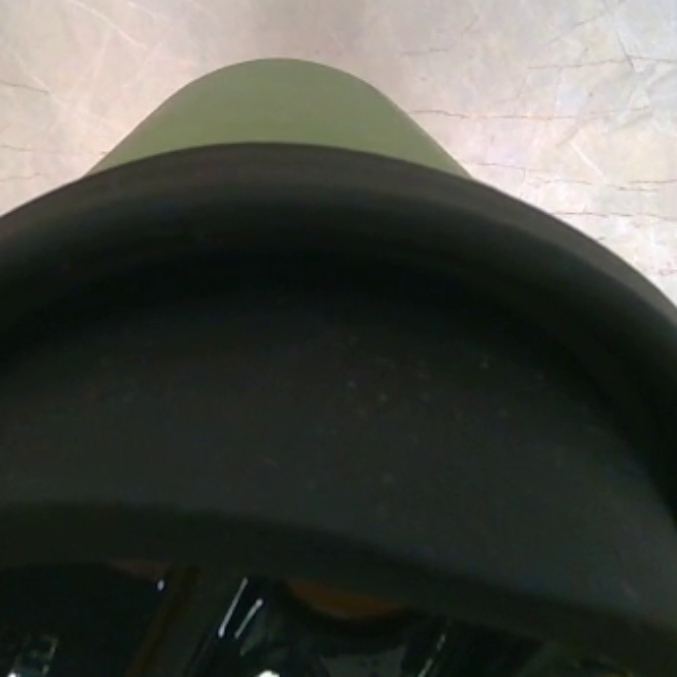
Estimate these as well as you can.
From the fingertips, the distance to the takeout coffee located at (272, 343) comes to 0.05 m.
